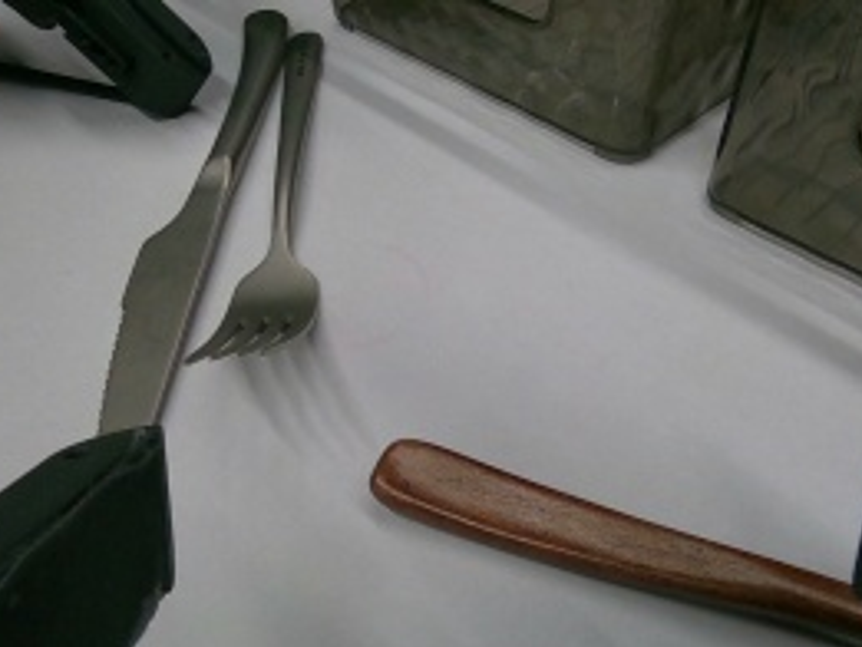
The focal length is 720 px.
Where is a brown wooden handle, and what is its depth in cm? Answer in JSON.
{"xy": [437, 486], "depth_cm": 14.6}
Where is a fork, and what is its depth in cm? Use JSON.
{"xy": [272, 311], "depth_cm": 18.3}
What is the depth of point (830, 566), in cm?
13.6
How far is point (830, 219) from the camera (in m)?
0.18
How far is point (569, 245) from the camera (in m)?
0.20
